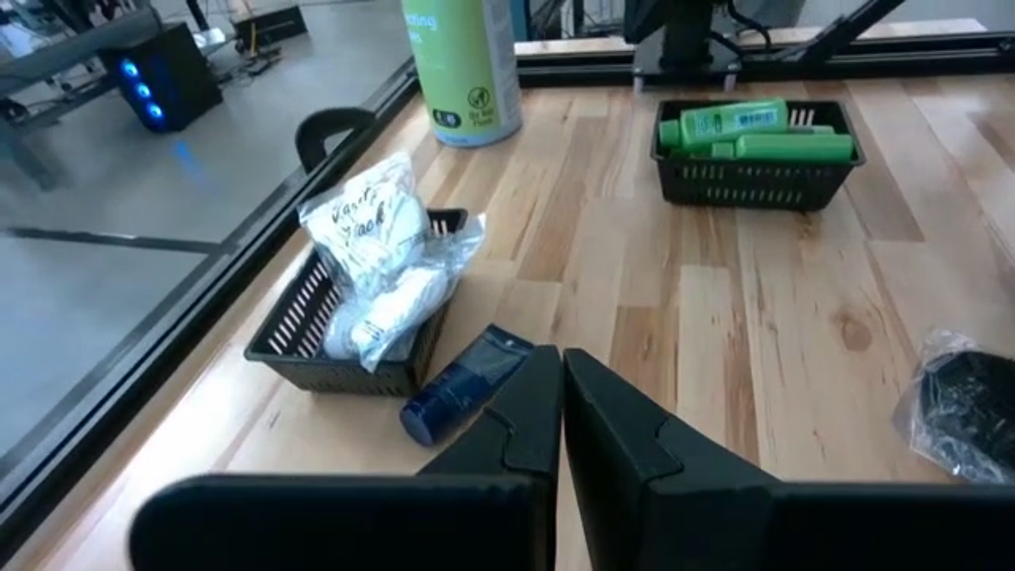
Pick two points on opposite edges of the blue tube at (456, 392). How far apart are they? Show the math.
Real size ≈ 10.0 cm
Edge pixels: (411, 435), (517, 336)
Size in the image = √((517 - 411)² + (435 - 336)²) = 145 px
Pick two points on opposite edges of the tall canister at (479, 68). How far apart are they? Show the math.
Real size ≈ 10.8 cm
Edge pixels: (418, 75), (516, 64)
Size in the image = √((516 - 418)² + (75 - 64)²) = 99 px
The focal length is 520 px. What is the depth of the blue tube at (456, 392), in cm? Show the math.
Depth = focal length · real size / size in the image = 520 · 10.0 / 145 = 35.9 cm
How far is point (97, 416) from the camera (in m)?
0.350
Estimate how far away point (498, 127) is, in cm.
58.8
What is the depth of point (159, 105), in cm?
313.3
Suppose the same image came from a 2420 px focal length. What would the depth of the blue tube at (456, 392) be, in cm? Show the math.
Depth = focal length · real size / size in the image = 2420 · 10.0 / 145 = 166.9 cm
